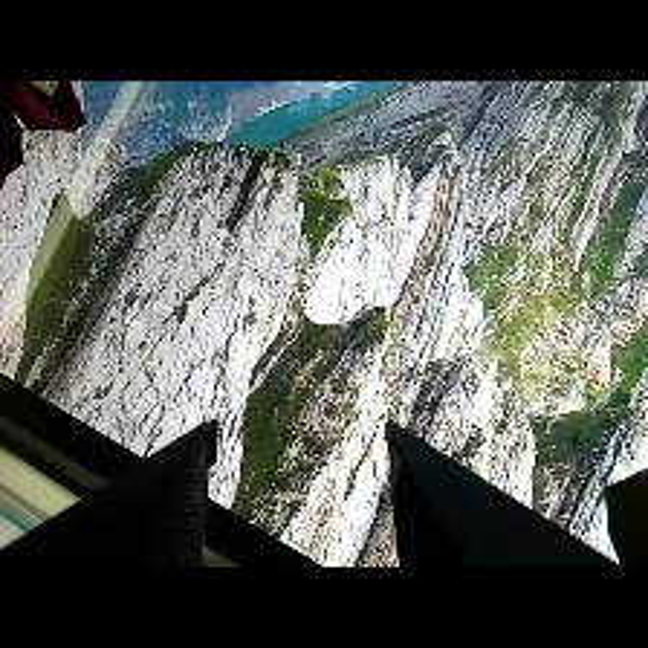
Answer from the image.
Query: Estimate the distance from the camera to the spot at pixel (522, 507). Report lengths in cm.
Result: 11.6 cm
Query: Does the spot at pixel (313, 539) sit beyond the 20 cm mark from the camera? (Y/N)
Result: Y
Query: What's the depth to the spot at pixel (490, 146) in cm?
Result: 59.2 cm
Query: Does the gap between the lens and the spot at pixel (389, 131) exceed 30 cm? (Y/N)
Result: Y
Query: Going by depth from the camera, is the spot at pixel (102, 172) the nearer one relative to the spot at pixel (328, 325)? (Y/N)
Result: N
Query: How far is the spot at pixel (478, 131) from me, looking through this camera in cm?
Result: 59.9 cm
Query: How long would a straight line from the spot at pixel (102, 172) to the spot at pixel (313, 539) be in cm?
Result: 45.5 cm
